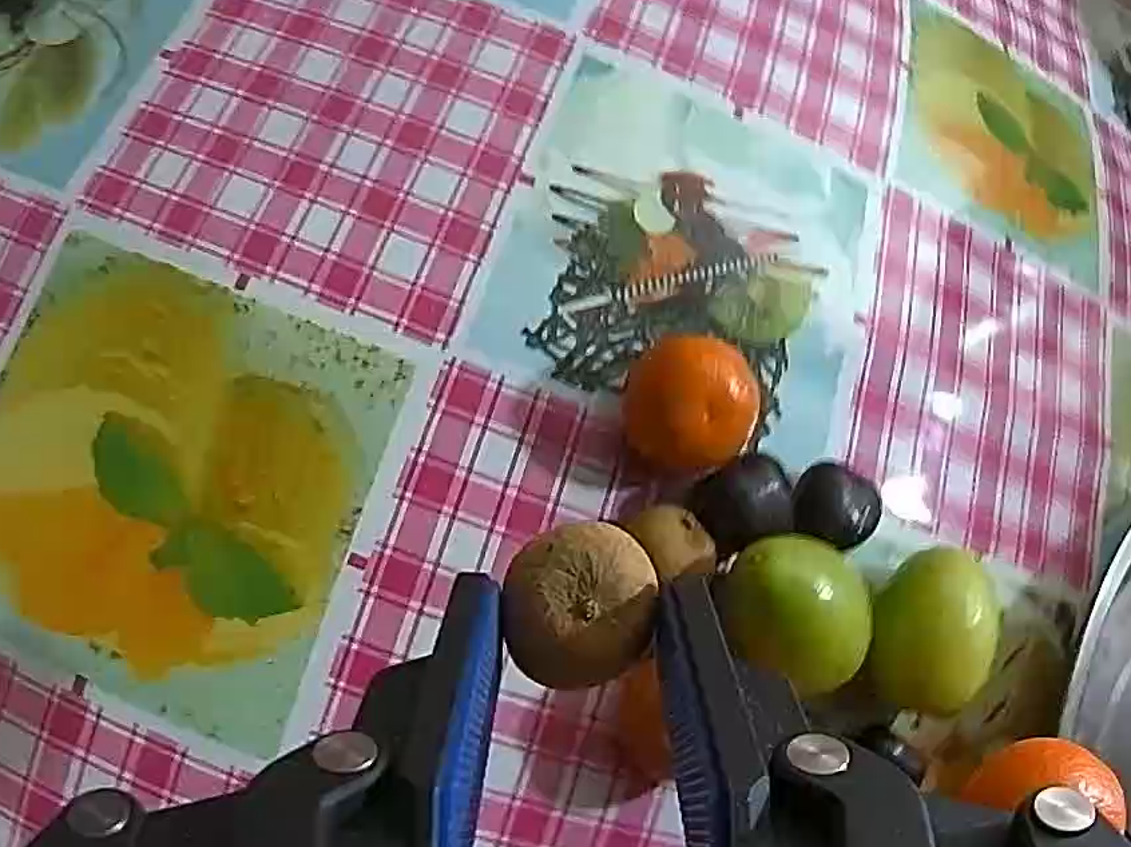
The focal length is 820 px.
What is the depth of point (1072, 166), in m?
0.31
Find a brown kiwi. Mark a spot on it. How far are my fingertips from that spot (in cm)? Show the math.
Where the fingertips would meet: at (567, 595), depth ≈ 13.1 cm
Brown kiwi: at (583, 620), depth ≈ 11.3 cm
Ahead = object depth - fingertip depth = 11.3 - 13.1 = -1.8 cm
Right of the fingertips ≈ 0.2 cm
Down from the fingertips ≈ -0.1 cm
Distance = √(ahead² + right² + down²) = √((-1.8)² + 0.2² + (-0.1)²) = 1.8 cm
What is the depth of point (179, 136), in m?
0.22
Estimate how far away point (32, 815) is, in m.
0.15
